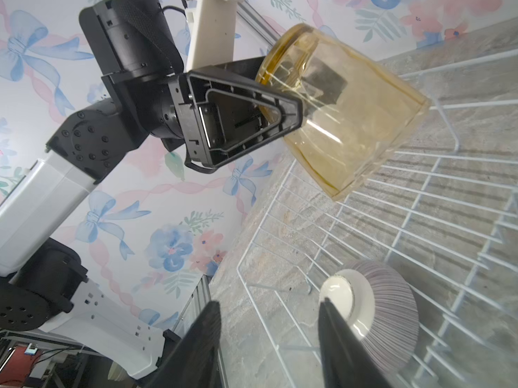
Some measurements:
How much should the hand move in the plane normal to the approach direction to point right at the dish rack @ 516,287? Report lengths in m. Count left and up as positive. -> [-0.222, -0.086]
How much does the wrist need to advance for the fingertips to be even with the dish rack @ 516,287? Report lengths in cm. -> 8.2
